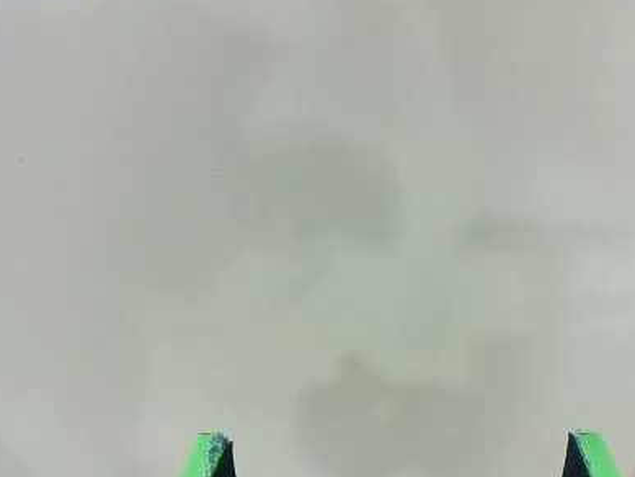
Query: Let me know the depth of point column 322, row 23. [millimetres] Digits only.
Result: 276
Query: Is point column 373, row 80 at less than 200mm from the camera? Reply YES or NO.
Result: NO
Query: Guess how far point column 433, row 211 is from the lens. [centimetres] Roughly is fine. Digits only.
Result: 26
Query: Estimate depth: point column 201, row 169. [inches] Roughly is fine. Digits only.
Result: 10
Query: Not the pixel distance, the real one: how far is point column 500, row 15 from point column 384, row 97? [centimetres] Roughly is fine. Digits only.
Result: 8
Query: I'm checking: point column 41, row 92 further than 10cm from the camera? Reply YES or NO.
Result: YES
